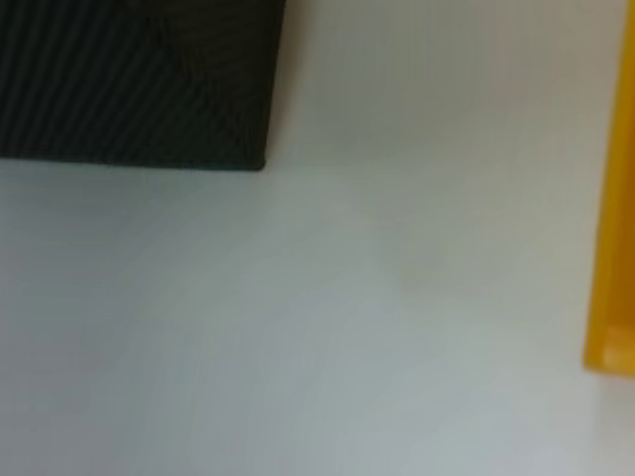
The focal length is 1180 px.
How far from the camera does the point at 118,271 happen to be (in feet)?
0.860

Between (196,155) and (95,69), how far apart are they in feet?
0.157

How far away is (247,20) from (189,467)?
0.303ft

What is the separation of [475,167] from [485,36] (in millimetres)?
31

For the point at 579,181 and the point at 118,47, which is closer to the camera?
the point at 118,47

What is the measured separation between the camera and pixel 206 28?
21.7 centimetres

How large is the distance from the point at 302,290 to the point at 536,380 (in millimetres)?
52

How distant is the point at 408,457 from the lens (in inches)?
9.41

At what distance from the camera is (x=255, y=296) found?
0.834ft

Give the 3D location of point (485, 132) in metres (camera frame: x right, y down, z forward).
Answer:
(0.036, -0.023, 0.254)

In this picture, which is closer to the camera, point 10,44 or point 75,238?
point 10,44

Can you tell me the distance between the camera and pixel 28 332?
0.262 meters

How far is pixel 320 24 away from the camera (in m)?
0.268

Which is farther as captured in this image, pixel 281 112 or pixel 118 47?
pixel 281 112

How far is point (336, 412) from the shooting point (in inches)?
9.62

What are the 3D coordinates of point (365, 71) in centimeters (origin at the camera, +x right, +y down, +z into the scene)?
(1.1, -3.7, 26.3)

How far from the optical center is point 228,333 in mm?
253

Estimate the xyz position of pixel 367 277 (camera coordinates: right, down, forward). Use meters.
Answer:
(0.011, 0.008, 0.251)

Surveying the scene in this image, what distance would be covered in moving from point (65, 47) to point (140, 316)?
0.246 feet

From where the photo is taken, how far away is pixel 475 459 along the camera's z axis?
23.6 centimetres

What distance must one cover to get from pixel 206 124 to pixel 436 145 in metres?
0.052
